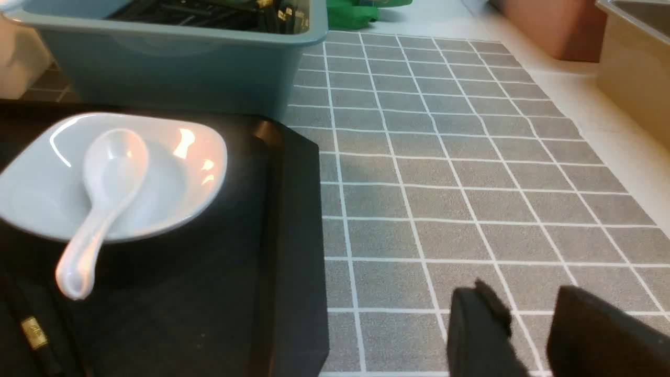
point [349, 103] z-depth = 19.3 inches
point [271, 81] z-depth = 15.4 inches
point [51, 48] z-depth = 14.2 inches
real distance point [620, 217] to point [120, 294] = 14.5 inches
point [620, 217] distance from viewpoint = 15.1 inches
point [120, 294] distance to camera = 10.7 inches
